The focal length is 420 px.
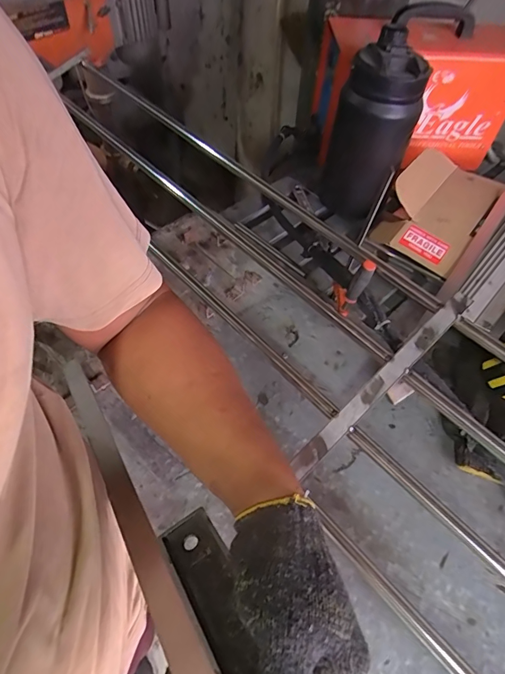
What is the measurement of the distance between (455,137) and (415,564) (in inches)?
30.87

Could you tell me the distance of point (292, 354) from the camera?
631 mm

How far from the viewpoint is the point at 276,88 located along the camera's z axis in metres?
1.344

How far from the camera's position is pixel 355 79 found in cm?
66.4

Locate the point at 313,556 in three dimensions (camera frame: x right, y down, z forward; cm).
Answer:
(3.8, 13.7, 26.4)

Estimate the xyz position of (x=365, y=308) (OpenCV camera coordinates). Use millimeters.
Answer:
(167, -42, 627)

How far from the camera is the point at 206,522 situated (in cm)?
35.1

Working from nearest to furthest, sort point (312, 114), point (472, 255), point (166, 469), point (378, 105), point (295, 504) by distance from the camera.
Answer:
point (295, 504) < point (166, 469) < point (378, 105) < point (472, 255) < point (312, 114)

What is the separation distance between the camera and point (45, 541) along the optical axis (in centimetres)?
29.0

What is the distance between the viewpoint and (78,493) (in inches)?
13.13

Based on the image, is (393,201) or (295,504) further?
(393,201)

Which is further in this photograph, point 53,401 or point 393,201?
point 393,201

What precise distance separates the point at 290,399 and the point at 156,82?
5.024ft

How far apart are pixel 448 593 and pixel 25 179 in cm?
55.5

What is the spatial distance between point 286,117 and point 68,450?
1256mm

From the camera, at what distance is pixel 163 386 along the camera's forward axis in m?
0.357

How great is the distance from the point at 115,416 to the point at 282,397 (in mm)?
228

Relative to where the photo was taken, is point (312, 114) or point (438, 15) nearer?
point (438, 15)

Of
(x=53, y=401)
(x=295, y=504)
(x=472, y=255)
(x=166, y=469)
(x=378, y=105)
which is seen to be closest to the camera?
(x=295, y=504)

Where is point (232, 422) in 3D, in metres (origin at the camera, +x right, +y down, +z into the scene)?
(-0.016, 0.067, 0.329)

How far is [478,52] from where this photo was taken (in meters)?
0.698

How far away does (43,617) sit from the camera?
0.869ft

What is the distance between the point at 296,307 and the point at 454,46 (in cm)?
53.3
